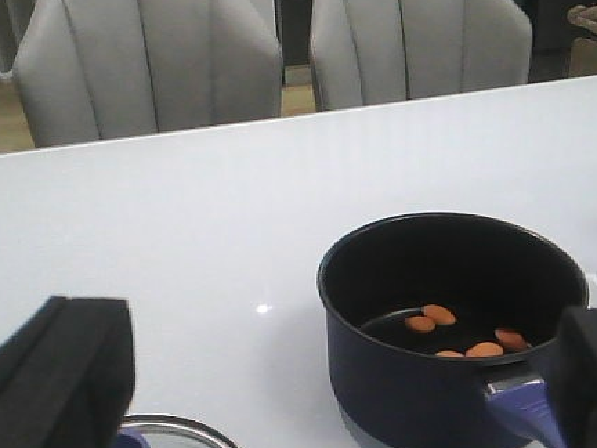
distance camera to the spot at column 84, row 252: 26.2 in.
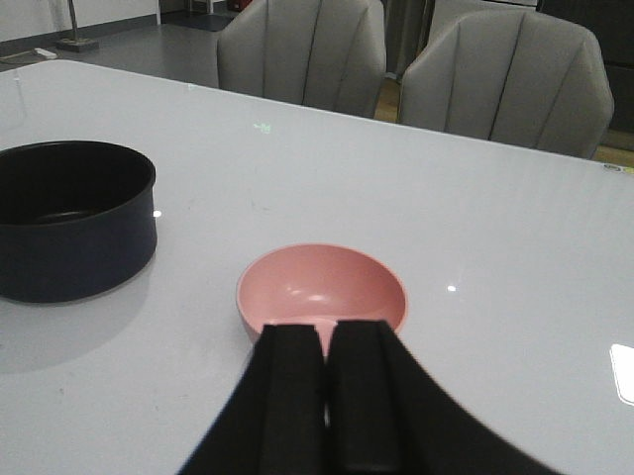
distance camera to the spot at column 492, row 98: 48.7 in.
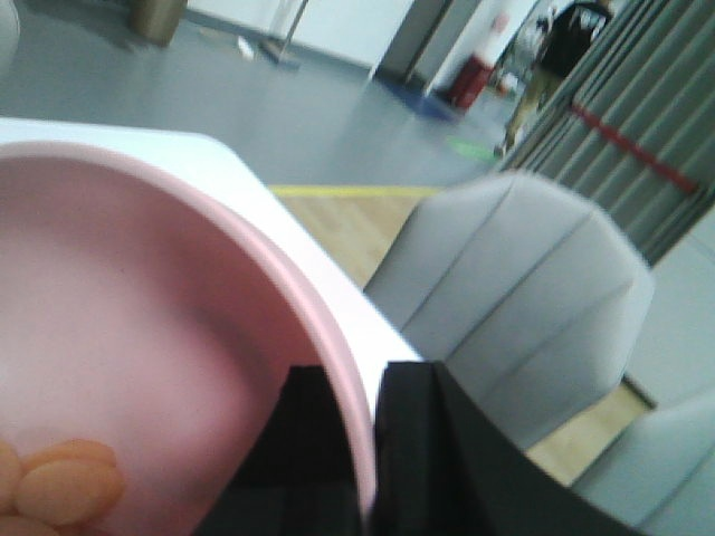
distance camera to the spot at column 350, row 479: 3.4 in.
